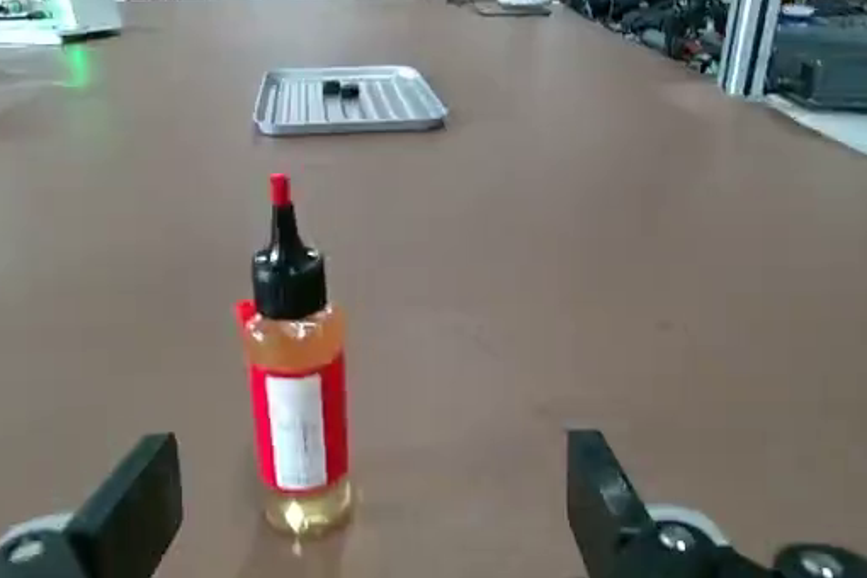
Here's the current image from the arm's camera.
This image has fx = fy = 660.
The bottle at (294,388), left of the hand or right of it?
(a) left
(b) right
=> (a) left
By how much should the gripper move forward to bring its tips level with the bottle at (294,388)?
(a) 48 millimetres
(b) 73 millimetres
(c) 110 millimetres
(d) 166 millimetres
=> (a) 48 millimetres
